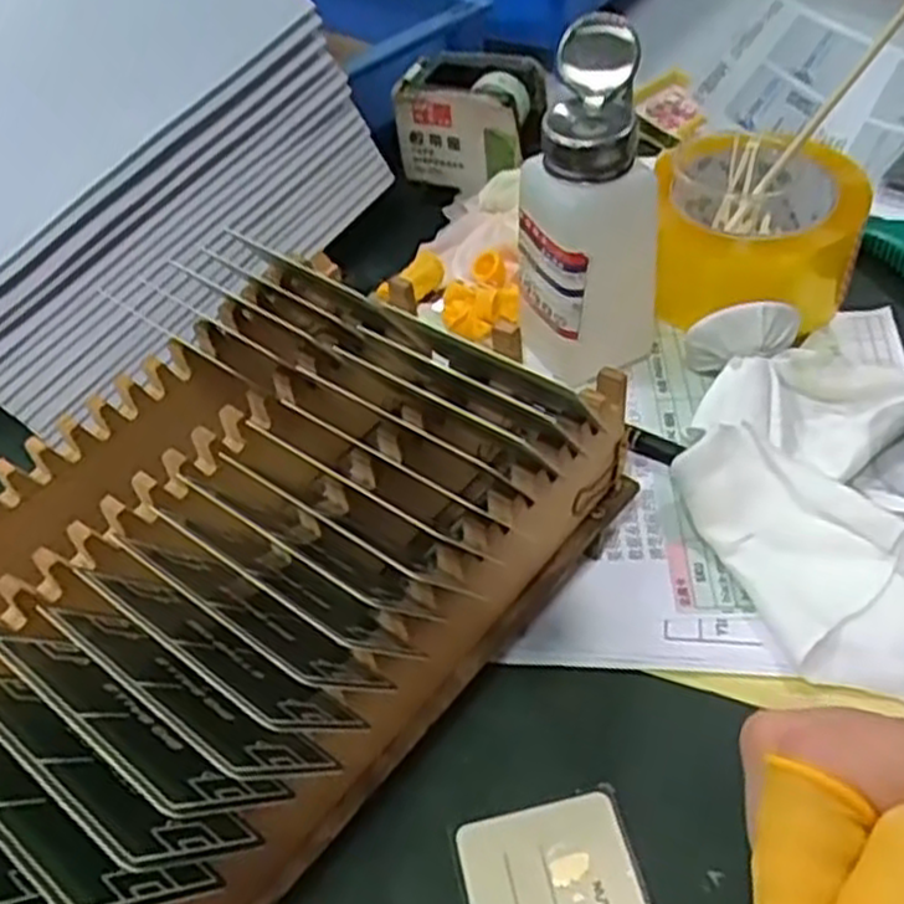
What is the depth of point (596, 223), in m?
0.380
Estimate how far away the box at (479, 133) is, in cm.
53.9
